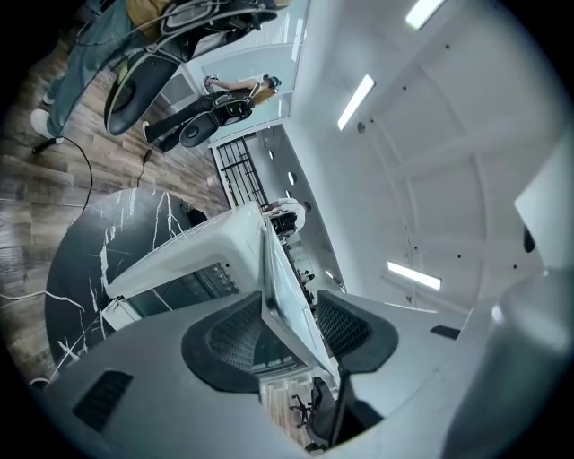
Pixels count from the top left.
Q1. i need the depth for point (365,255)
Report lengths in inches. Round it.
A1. about 143 in

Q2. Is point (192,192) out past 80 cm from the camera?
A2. yes

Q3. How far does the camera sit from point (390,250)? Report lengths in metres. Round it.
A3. about 3.20 m

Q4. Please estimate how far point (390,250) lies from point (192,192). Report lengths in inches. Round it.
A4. about 183 in

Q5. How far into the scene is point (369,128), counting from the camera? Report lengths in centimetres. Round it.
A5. about 237 cm

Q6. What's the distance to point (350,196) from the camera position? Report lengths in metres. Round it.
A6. about 3.42 m

